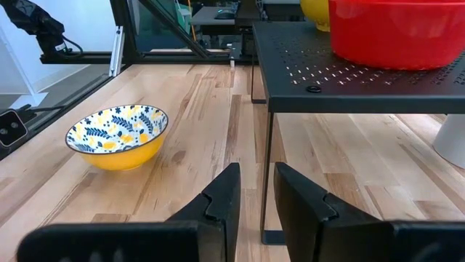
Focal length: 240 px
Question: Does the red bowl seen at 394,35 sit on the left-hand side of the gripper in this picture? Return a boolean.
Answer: False

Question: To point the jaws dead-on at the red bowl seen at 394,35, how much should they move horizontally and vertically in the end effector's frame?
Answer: 0.108 m to the right; 0.062 m up.

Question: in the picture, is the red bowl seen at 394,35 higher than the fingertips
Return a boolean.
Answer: True.

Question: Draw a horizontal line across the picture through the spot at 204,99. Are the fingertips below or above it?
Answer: Below.

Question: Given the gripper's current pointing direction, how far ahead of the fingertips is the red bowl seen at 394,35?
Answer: ~0.093 m.

